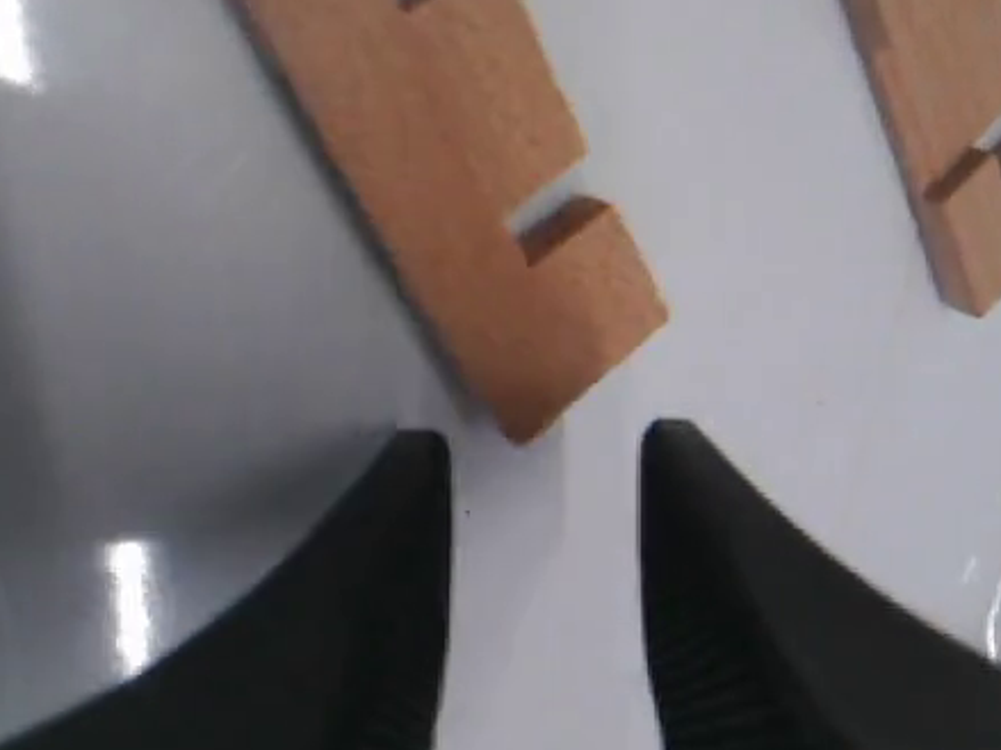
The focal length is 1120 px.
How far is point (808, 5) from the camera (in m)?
0.145
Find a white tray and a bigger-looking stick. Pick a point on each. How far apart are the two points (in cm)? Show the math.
White tray: pixel (51, 318), depth ~ 10.3 cm
Bigger-looking stick: pixel (391, 64), depth ~ 10.9 cm
Offset in the image plane ~ 3.9 cm
Depth offset = 10.9 - 10.3 = 0.6 cm
Straight-line distance = sqrt(offset in the image plane**2 + depth offset**2) = sqrt(3.9**2 + 0.6**2) = 3.9 cm
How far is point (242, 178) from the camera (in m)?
0.110
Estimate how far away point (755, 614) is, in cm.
7.8
